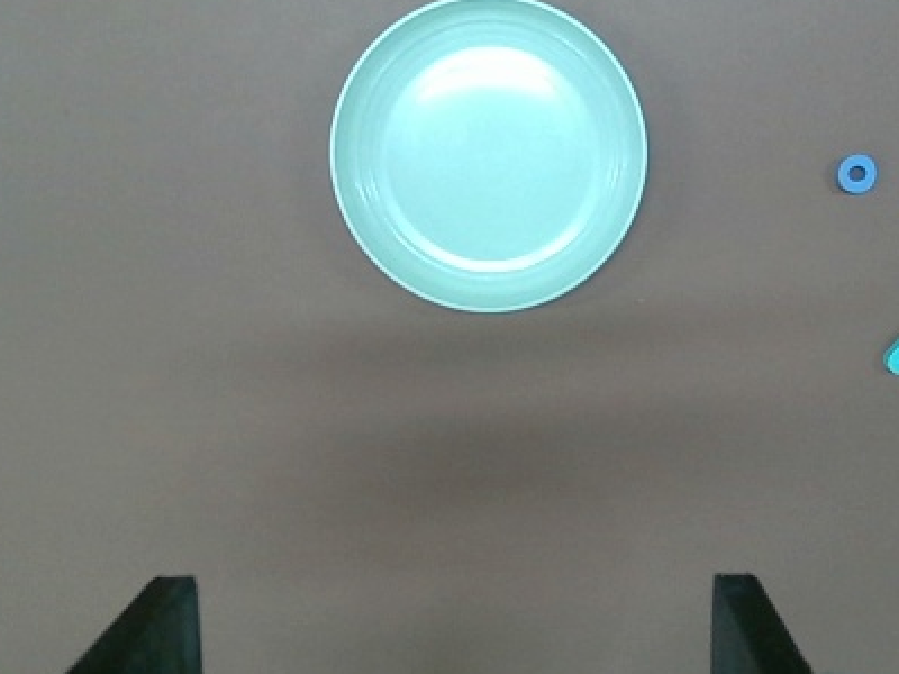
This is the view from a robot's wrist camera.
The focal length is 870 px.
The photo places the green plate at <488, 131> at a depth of 56.0 cm.
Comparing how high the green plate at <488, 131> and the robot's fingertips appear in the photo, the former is higher.
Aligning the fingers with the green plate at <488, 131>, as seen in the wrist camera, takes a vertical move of 11.2 cm up.
